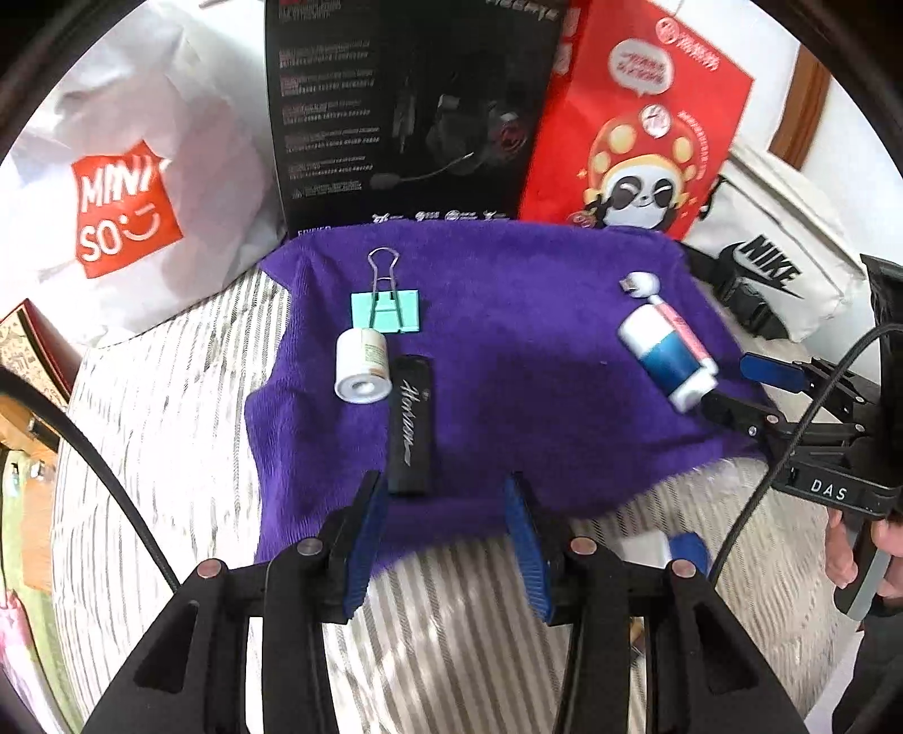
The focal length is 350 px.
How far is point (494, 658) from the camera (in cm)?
12.8
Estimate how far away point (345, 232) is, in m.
0.221
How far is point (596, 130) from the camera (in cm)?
20.4
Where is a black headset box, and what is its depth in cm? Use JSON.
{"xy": [407, 113], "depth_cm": 18.8}
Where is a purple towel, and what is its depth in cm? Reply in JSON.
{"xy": [508, 283], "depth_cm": 25.3}
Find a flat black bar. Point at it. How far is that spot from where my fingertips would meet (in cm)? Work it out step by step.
Where the fingertips would meet: at (444, 482), depth ≈ 13.1 cm
Flat black bar: at (411, 424), depth ≈ 17.2 cm
Forward = object depth − fingertip depth = 17.2 − 13.1 = 4.1 cm
Right of the fingertips ≈ -1.7 cm
Down from the fingertips ≈ -1.9 cm
Straight-line distance = √(forward² + right² + down²) = √(4.1² + (-1.7)² + (-1.9)²) = 4.8 cm
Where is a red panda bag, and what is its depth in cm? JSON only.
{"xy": [638, 125], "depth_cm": 19.7}
